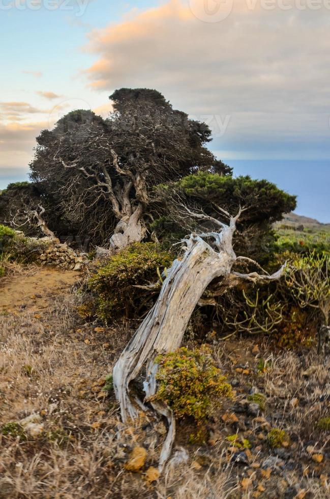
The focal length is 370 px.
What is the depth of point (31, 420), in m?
4.027
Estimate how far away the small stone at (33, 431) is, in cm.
387.9
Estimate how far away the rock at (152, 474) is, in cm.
344.1
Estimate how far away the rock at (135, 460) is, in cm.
353.5
